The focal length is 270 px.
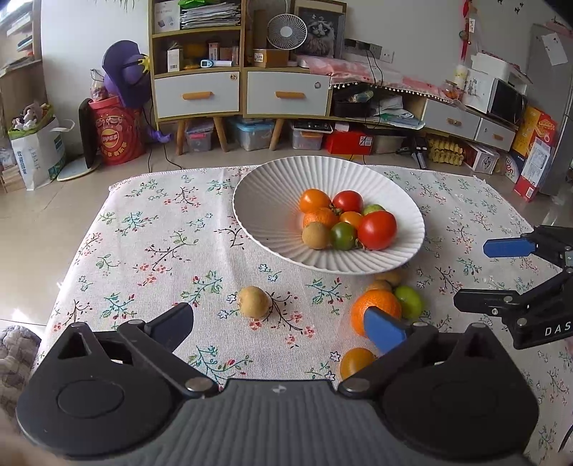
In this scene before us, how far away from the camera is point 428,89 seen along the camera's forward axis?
3.440ft

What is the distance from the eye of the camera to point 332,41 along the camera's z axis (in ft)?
3.45

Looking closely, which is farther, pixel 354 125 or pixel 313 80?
pixel 354 125

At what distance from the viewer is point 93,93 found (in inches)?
34.86

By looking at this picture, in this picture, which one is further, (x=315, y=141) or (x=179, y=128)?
(x=315, y=141)

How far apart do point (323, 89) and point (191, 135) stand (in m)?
0.63

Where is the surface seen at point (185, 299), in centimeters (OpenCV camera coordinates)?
(-8.3, 4.8, 22.7)

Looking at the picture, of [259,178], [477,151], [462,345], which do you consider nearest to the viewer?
[462,345]

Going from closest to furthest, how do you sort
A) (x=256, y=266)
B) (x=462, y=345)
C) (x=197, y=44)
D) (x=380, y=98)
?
(x=462, y=345), (x=256, y=266), (x=197, y=44), (x=380, y=98)

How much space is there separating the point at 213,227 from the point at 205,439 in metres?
0.27

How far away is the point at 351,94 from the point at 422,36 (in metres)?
0.75

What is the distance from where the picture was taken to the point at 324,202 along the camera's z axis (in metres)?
0.29

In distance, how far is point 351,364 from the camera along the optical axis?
172mm

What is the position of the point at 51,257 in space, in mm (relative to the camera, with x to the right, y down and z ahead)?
(-773, 43, 665)

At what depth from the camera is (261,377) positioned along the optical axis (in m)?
0.18

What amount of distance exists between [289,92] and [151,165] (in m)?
0.69

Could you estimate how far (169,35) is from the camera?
2.454 ft

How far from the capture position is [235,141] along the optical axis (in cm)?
123.2

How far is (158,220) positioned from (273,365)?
220 mm

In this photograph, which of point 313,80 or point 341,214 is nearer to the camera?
point 341,214

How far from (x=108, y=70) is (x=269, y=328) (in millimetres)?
1188

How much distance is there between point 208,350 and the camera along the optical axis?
0.632 ft

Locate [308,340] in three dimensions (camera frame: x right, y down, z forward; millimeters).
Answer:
(25, 77, 207)
